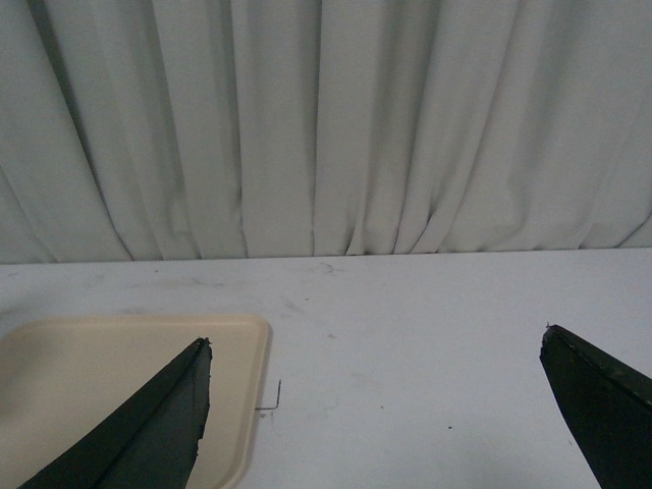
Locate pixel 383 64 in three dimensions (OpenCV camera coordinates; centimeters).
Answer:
(6.4, -20.8, 45.5)

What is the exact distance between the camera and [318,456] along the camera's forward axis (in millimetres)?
346

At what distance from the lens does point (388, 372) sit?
427mm

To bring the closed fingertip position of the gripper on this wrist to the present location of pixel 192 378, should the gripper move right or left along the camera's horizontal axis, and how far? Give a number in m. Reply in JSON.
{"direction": "left", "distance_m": 0.037}

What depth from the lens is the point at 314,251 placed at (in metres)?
0.613

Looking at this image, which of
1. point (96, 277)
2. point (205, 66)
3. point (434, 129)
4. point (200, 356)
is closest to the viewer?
point (200, 356)

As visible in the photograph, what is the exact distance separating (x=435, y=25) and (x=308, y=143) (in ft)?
0.626

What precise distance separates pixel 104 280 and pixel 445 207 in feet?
1.606

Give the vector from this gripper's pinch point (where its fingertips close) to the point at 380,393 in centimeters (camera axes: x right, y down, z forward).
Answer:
(4.6, 12.1, 30.2)

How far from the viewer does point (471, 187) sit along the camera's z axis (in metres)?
0.552

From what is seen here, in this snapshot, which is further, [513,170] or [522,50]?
[513,170]

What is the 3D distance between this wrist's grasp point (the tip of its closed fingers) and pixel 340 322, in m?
0.401

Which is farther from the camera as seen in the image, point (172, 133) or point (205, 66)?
point (172, 133)

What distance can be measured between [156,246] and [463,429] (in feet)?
1.544

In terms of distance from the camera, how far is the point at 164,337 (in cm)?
47.2

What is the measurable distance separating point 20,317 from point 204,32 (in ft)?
1.356

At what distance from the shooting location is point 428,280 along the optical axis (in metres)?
0.567

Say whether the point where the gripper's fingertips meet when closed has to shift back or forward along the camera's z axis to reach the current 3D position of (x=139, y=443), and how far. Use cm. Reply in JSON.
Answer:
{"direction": "back", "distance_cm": 3.2}

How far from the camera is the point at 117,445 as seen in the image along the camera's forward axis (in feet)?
0.215

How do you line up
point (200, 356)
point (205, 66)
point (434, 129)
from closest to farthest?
point (200, 356) < point (205, 66) < point (434, 129)

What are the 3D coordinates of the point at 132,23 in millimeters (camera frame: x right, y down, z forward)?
(-203, -237, 422)

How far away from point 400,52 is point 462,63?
0.070 metres

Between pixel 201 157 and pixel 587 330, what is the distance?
51.2 centimetres

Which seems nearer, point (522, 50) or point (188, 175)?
point (522, 50)

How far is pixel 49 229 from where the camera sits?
56.1 centimetres

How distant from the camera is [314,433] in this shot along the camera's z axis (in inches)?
14.38

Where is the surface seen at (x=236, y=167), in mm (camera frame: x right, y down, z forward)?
(-114, -105, 518)
